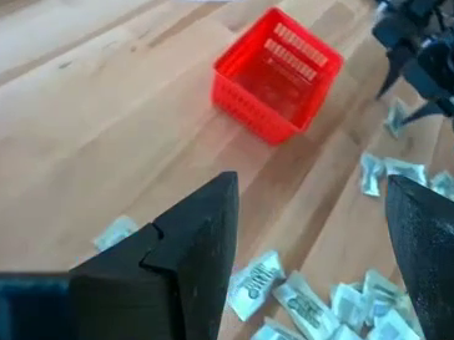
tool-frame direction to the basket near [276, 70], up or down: down
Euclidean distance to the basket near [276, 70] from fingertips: 41.3 cm
